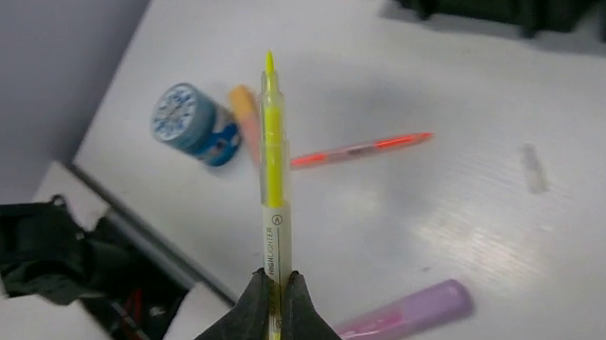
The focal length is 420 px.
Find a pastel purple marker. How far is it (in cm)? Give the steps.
Position in the image: (445, 302)
Edges: (397, 300), (411, 334)
Apparent size = √((411 − 397)² + (334 − 300)²) = 37 px
Physical size ≈ 2.6 cm
Distance = focal length × physical size / apparent size = 420 × 2.6 / 37 = 29.5 cm
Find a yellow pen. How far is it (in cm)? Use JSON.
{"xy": [276, 188], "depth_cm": 12.6}
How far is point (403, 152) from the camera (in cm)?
33.9
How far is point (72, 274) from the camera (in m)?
0.39
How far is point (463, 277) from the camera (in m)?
0.29
